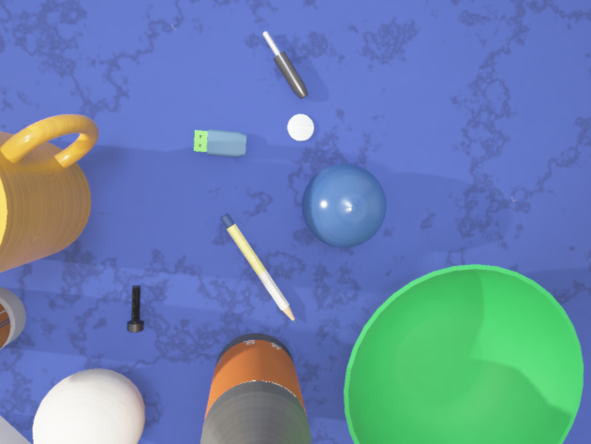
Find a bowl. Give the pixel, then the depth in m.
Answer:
[464,380], 0.349 m

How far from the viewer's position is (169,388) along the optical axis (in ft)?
1.08

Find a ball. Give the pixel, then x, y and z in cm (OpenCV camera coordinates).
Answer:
[344, 205], at (3.0, -1.0, 27.5)

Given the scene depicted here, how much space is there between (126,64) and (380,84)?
0.582 feet

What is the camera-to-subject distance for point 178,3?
0.31m

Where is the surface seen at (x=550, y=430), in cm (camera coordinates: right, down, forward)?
(18.4, 15.0, 31.8)

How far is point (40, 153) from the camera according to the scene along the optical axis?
0.867 feet

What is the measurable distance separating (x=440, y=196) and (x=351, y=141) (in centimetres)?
8.0

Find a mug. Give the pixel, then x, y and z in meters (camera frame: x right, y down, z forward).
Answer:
[25,192], at (-0.134, -0.015, 0.224)

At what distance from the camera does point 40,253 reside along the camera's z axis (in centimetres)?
26.9

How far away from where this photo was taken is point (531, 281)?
0.30 metres

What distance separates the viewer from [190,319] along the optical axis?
32.8 centimetres

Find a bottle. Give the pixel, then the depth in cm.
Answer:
[255,413], 22.8 cm

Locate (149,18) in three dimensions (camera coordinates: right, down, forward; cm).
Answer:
(-9.9, -13.8, 30.8)

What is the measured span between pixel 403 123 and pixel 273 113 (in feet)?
0.31

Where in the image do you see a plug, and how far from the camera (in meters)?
(220, 142), 0.312 meters

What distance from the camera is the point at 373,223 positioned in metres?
0.28

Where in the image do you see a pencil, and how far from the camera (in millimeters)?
(257, 264), 323 millimeters

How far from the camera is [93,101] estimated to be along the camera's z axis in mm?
309

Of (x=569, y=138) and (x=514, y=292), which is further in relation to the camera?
(x=569, y=138)

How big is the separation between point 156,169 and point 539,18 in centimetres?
30.1
